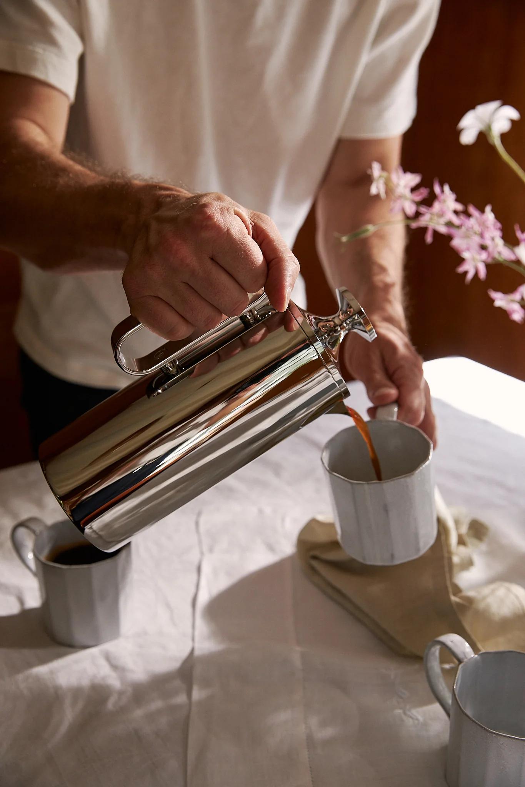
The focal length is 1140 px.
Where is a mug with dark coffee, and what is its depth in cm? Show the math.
Position in the image: (75, 581)
Endpoints: (31, 517), (113, 638)
Size in the image = √((113 - 31)² + (638 - 517)²) = 146 px
Actual size ≈ 10.9 cm
Depth = focal length × actual size / size in the image = 1140 × 10.9 / 146 = 85.1 cm
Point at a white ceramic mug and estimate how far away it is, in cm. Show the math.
Position in the image: (387, 500)
Endpoints: (378, 407), (390, 565)
Size in the image = √((390 - 378)² + (565 - 407)²) = 158 px
Actual size ≈ 11.6 cm
Depth = focal length × actual size / size in the image = 1140 × 11.6 / 158 = 83.7 cm
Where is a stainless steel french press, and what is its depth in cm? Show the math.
Position in the image: (196, 414)
Endpoints: (59, 501), (361, 310)
Size in the image = √((361 - 59)² + (501 - 310)²) = 357 px
Actual size ≈ 23.0 cm
Depth = focal length × actual size / size in the image = 1140 × 23.0 / 357 = 73.4 cm
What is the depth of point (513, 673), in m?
0.745
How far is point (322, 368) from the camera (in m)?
0.731
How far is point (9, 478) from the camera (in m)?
1.071
